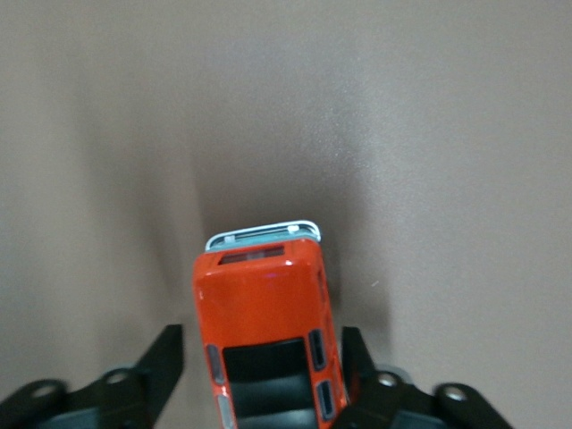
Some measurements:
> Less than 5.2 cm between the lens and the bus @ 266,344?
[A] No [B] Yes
[A]
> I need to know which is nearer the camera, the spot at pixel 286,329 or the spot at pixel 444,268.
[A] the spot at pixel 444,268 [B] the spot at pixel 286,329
[B]
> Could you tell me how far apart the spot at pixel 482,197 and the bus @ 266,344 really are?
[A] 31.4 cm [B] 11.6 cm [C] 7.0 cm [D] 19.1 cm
[B]
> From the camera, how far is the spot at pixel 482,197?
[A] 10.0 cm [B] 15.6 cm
[B]
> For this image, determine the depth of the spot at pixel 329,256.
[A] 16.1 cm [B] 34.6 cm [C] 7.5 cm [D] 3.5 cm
[A]
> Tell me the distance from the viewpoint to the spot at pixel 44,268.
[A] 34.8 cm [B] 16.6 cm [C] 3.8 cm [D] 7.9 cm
[B]
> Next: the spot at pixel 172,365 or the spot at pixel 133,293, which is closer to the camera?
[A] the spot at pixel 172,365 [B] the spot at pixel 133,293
[A]
